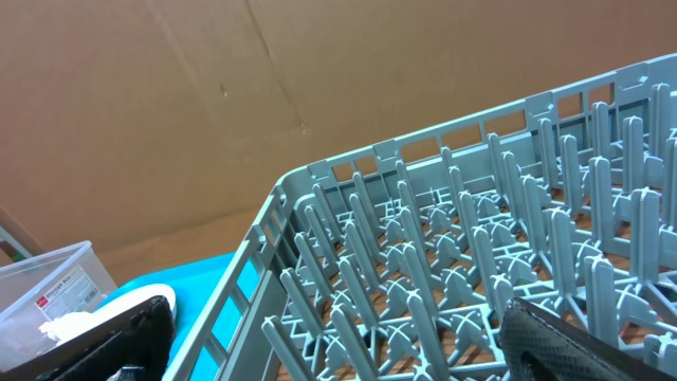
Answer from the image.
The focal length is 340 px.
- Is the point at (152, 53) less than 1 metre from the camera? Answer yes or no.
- Yes
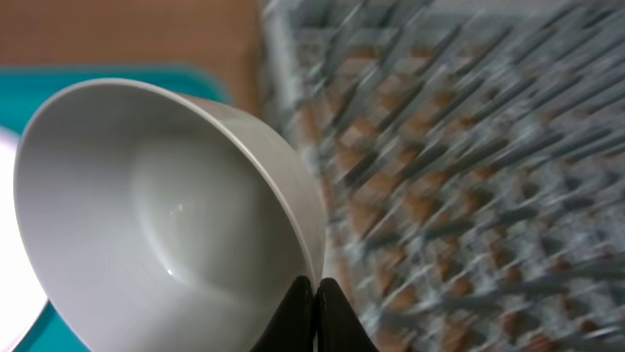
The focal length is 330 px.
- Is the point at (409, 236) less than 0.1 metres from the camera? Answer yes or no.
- No
